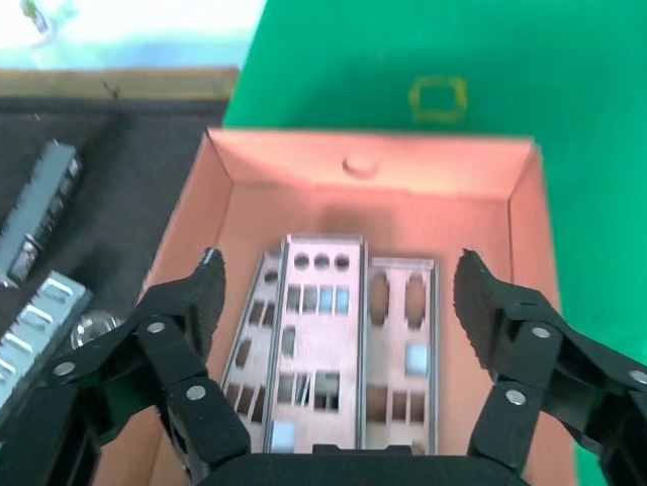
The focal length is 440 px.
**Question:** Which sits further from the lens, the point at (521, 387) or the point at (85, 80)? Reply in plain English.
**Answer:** Of the point at (85, 80) and the point at (521, 387), the camera is farther from the point at (85, 80).

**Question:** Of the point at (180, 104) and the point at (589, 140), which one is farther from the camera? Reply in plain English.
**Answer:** Of the two, the point at (589, 140) and the point at (180, 104), the farther is the point at (180, 104).

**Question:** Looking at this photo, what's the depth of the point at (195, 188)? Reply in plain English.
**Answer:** The point at (195, 188) appears at a camera distance of 23.1 centimeters.

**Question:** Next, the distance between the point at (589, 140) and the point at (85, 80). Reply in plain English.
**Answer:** The point at (589, 140) and the point at (85, 80) are 45.8 centimeters apart.

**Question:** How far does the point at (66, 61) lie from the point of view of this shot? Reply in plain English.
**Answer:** The z-distance from the camera to the point at (66, 61) is 55.0 centimeters.

